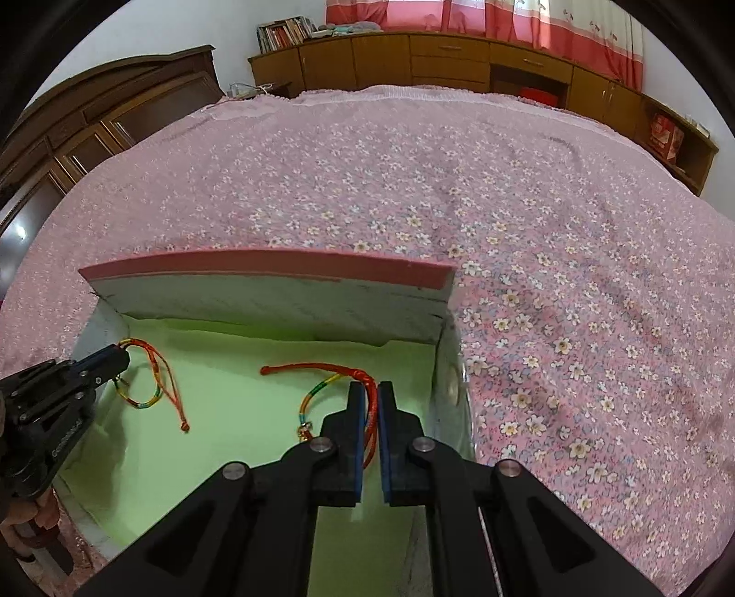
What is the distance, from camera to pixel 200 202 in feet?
0.903

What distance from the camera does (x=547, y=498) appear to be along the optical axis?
0.049m

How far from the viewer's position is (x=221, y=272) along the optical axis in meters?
0.116

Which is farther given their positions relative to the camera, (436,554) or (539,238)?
(539,238)

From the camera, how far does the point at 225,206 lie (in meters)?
0.256

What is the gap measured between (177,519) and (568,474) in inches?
6.33

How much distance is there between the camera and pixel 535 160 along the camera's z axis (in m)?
0.228

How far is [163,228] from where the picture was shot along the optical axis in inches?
10.37

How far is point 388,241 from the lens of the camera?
19.8 centimetres

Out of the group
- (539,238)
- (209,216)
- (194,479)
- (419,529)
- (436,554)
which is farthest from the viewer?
(209,216)

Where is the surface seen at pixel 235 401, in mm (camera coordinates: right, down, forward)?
(-80, 50, 153)

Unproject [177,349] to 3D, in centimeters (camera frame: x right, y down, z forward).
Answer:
(-14.2, 2.2, 17.5)

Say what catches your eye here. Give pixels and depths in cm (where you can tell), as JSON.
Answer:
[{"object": "pink flowered bedspread", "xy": [505, 220], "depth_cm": 19.2}, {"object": "dark wooden headboard", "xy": [115, 109]}]

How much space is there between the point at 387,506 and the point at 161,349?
0.636 ft

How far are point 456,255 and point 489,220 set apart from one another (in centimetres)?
4.8

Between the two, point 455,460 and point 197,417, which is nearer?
point 455,460

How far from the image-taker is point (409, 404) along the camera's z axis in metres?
0.143

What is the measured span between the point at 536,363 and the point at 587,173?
24.7 cm
